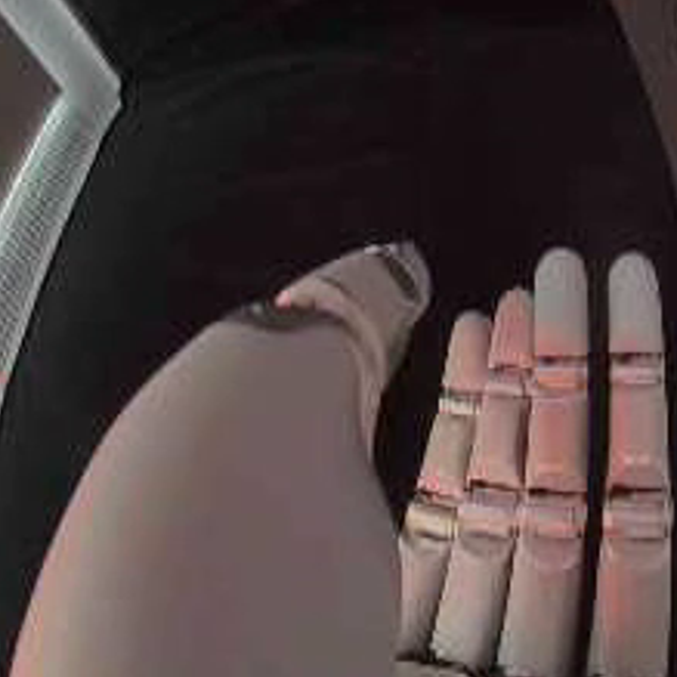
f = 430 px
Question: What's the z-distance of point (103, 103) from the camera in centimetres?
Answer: 149.2cm

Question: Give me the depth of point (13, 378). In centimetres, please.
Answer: 117.8cm

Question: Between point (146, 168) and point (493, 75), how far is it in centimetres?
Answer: 100.5cm

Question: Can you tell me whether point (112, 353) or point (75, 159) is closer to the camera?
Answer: Point (112, 353)

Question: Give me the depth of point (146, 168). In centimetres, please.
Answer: 121.7cm

